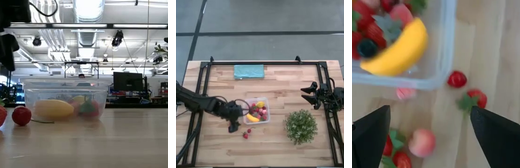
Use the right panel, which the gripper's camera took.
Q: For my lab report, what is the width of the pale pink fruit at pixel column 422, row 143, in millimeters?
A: 31 millimeters
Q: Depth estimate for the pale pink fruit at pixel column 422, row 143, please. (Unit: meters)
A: 0.186 meters
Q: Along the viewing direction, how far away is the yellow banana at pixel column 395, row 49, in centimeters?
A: 19.5 centimeters
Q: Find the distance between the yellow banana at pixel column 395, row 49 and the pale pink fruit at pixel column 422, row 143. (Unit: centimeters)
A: 12.3 centimeters
